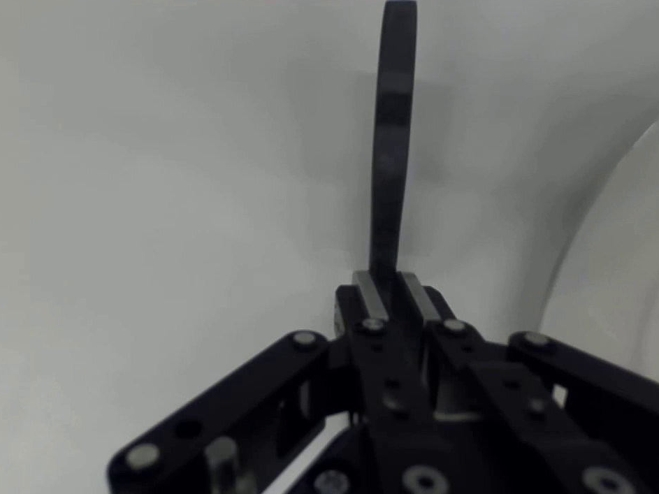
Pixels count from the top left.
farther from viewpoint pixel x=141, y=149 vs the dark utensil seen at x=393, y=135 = pixel x=141, y=149
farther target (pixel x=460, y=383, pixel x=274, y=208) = pixel x=274, y=208
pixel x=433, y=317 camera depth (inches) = 5.4
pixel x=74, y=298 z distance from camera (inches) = 7.3
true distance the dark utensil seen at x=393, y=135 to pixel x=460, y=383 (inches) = 3.0
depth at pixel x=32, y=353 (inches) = 7.5
